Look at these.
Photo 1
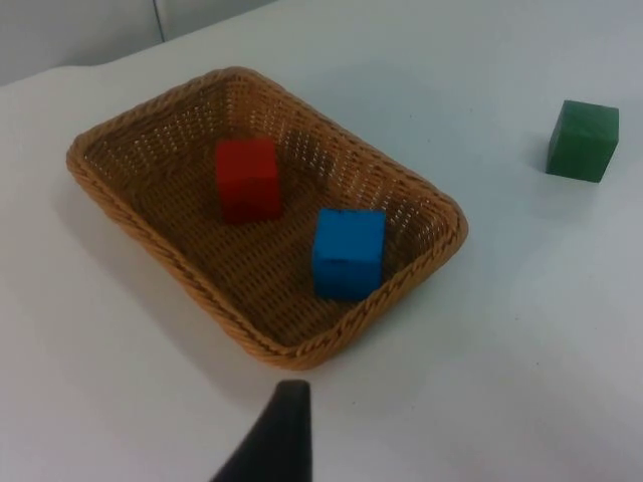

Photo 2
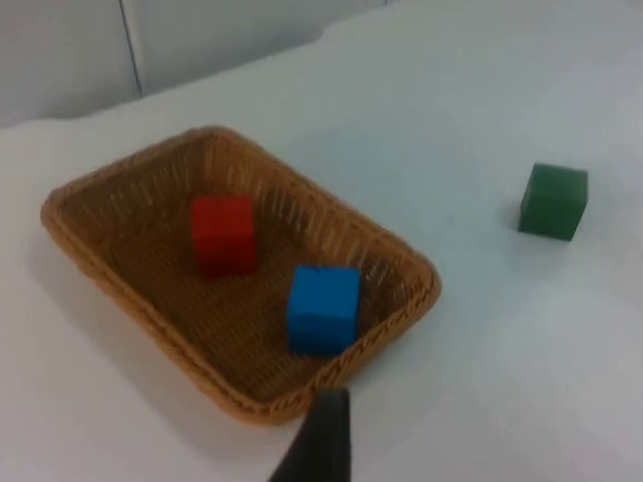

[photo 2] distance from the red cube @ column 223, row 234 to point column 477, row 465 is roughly 25 centimeters
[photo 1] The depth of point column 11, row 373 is 44 centimeters.
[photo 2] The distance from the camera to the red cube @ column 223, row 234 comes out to 51 centimeters.
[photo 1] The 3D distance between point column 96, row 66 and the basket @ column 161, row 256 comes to 36 centimeters.
